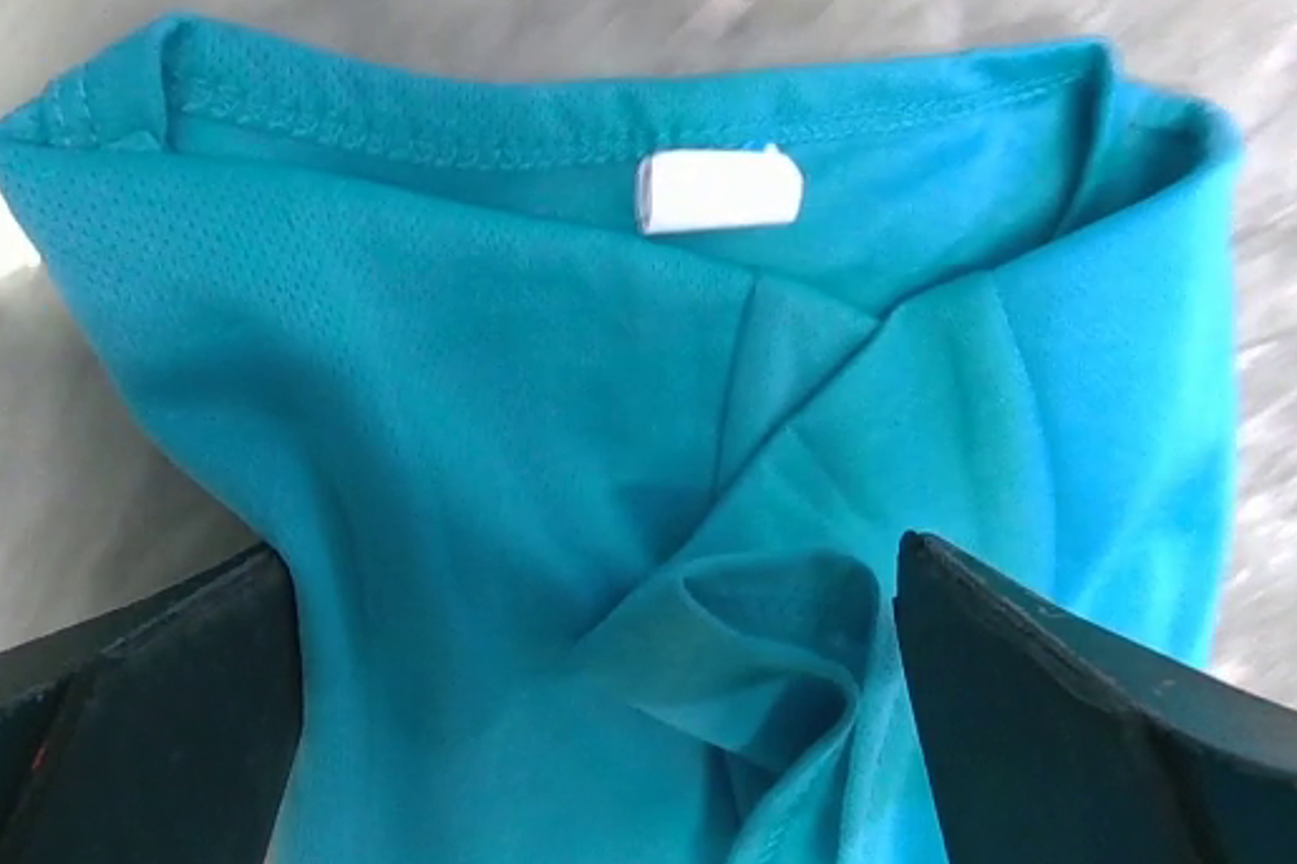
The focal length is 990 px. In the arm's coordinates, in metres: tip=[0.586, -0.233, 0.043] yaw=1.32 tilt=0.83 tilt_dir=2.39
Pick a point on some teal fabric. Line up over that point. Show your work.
Teal fabric: pixel (588, 477)
Where the gripper would land: (576, 528)
Gap right in the image ~ 0.003 m
Gap up in the image ~ 0.009 m
Image right, in the arm's axes = (cos(yaw), sin(yaw)) = (cos(1.32), sin(1.32)) = (0.248, 0.969)
Image up, in the arm's axes = (-sin(yaw), cos(yaw)) = (-0.969, 0.248)
Move = gap right * image right + gap up * image up = 0.003 * (0.248, 0.969) + 0.009 * (-0.969, 0.248) = (-0.008, 0.005) m
Goal = tip + move = (0.586, -0.233) + (-0.008, 0.005) = (0.578, -0.228) m
Distance to move = sqrt((-0.008)**2 + 0.005**2) = 0.009 m
Lined up before the move (within 0.02 m)? 0.009 < 0.02, so yes
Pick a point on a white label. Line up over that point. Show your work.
White label: pixel (688, 187)
Where the gripper would land: (576, 528)
Gap right in the image ~ 0.020 m
Gap up in the image ~ 0.055 m
Image right, in the arm's axes = (cos(yaw), sin(yaw)) = (cos(1.32), sin(1.32)) = (0.248, 0.969)
Image up, in the arm's axes = (-sin(yaw), cos(yaw)) = (-0.969, 0.248)
Move = gap right * image right + gap up * image up = 0.020 * (0.248, 0.969) + 0.055 * (-0.969, 0.248) = (-0.048, 0.033) m
Goal = tip + move = (0.586, -0.233) + (-0.048, 0.033) = (0.538, -0.200) m
Distance to move = sqrt((-0.048)**2 + 0.033**2) = 0.058 m
Lined up before the move (within 0.02 m)? 0.058 >= 0.02, so no
